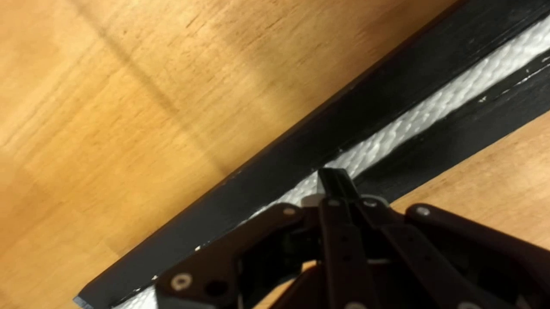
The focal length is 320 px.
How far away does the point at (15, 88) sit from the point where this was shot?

243 mm.

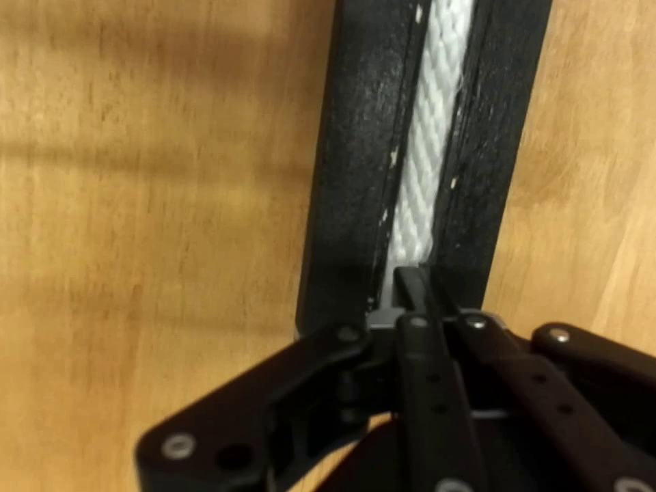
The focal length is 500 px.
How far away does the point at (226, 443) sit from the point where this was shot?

86 mm.

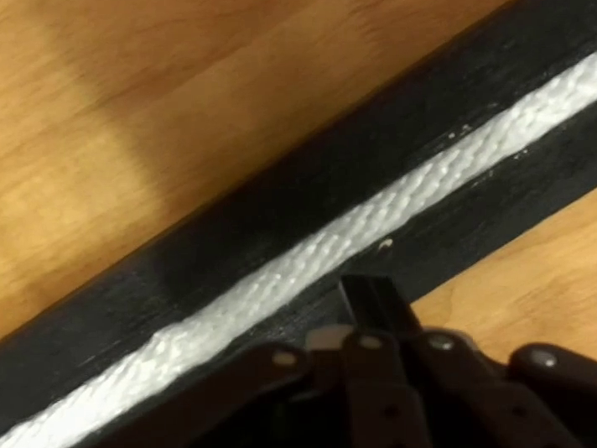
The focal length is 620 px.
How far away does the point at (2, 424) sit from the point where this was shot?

207 mm.

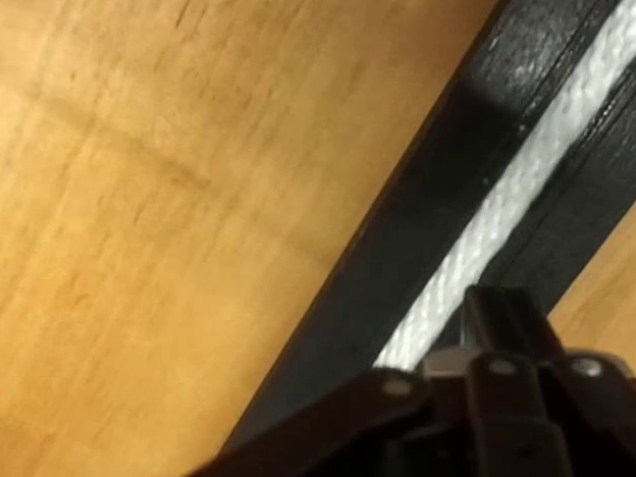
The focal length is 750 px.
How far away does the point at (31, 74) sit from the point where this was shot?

285 mm.

